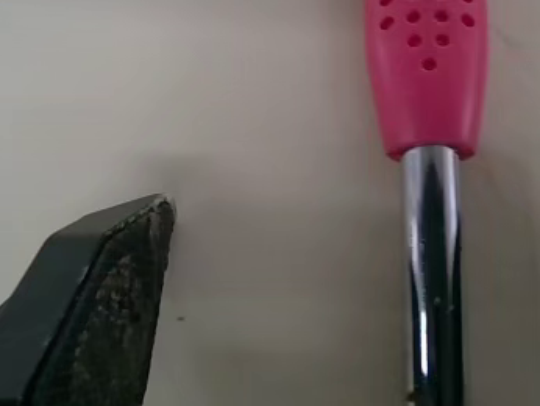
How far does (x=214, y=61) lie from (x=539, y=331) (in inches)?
2.84

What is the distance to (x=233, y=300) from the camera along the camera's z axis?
3.99 inches

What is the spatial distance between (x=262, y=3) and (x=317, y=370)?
66 mm

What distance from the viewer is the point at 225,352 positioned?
9.9cm

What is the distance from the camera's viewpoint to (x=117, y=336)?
7.8 centimetres

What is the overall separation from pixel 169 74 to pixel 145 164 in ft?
0.058

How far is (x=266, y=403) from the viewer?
3.82 inches

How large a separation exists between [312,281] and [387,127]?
0.092 ft

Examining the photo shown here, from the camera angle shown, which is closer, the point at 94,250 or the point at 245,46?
the point at 94,250

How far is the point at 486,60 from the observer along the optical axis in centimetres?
9.9

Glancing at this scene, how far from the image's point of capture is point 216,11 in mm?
114

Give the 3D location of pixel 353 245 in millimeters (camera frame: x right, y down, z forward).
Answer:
(14, 7, 101)

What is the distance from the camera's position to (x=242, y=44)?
0.368 feet

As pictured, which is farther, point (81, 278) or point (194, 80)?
point (194, 80)

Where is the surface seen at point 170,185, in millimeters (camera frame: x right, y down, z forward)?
(-17, -3, 108)

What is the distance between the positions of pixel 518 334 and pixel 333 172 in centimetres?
4.0

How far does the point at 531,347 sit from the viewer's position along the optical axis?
0.095 metres

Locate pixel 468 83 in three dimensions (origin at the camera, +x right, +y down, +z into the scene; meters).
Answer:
(0.033, -0.019, 0.096)

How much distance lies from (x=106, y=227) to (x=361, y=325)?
43mm

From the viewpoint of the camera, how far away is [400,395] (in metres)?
0.096

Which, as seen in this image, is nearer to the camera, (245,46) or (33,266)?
(33,266)
